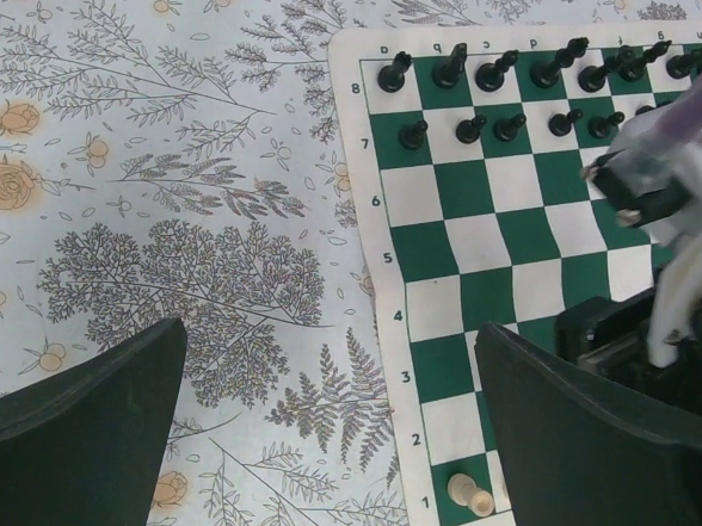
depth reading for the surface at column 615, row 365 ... 16.3 cm.
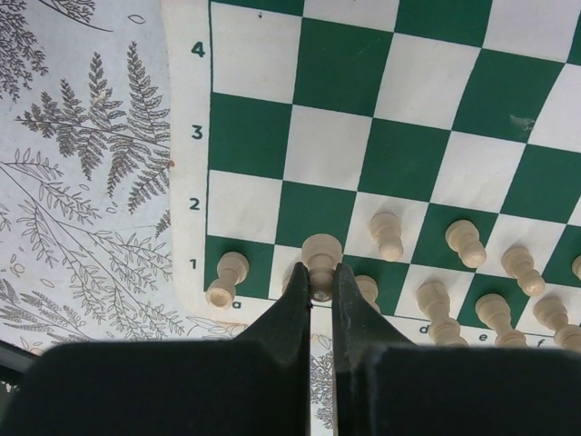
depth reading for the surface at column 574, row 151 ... 17.3 cm.
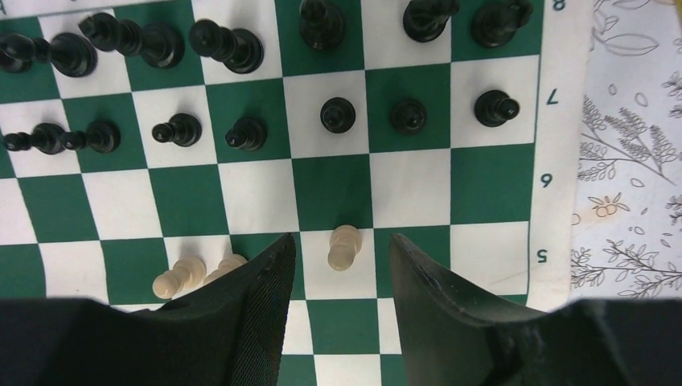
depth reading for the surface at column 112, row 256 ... 18.9 cm.
